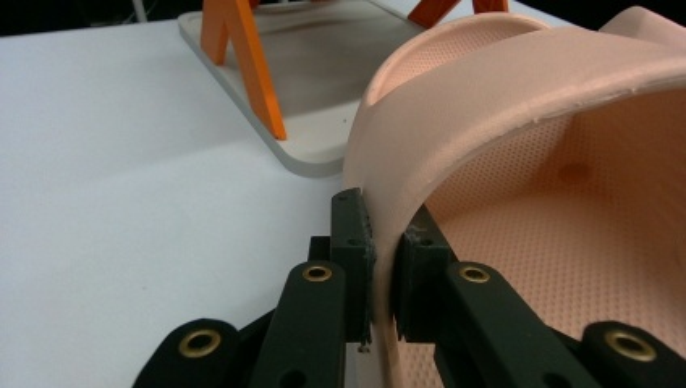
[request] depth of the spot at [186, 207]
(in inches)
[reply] Maybe 7.4 inches.
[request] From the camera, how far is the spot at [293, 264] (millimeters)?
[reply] Around 170 millimeters.
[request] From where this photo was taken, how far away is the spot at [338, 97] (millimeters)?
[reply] Roughly 268 millimeters from the viewpoint.
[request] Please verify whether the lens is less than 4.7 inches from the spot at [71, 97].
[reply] No.
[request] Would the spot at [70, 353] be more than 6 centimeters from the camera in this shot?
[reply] Yes.
